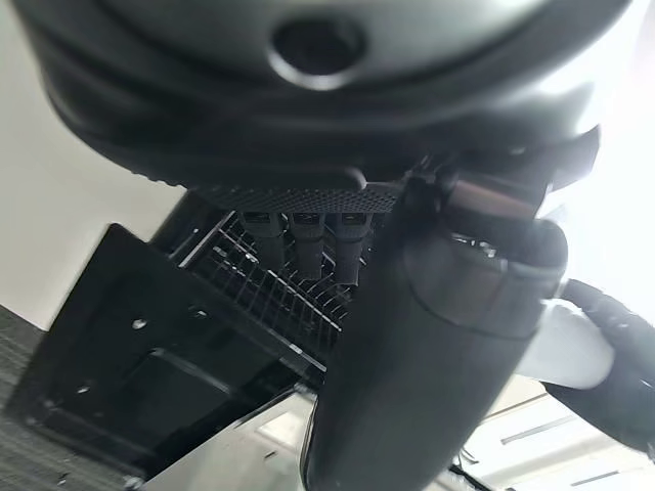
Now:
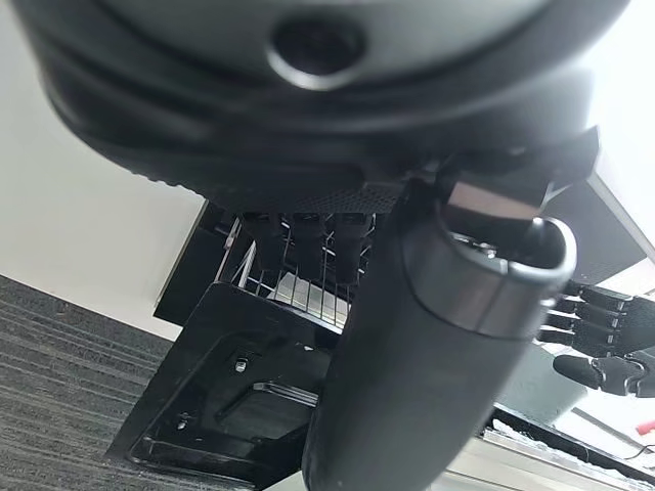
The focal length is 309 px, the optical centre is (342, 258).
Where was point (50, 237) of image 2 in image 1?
out of view
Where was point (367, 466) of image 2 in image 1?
moved
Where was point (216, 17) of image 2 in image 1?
on the gripper
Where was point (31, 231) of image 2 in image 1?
out of view
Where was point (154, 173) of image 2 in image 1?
on the gripper
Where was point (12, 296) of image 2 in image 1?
out of view
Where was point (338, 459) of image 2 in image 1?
on the gripper
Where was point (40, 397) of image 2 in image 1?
out of view
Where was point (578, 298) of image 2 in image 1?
hidden
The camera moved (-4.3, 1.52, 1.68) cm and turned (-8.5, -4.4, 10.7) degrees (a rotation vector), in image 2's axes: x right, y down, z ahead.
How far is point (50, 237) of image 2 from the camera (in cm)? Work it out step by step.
In image 1: out of view, so can't triangulate
Estimated depth ≈ 51.5 cm
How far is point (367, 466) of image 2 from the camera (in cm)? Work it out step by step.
In image 1: it moved, so can't triangulate
Estimated depth ≈ 8.5 cm
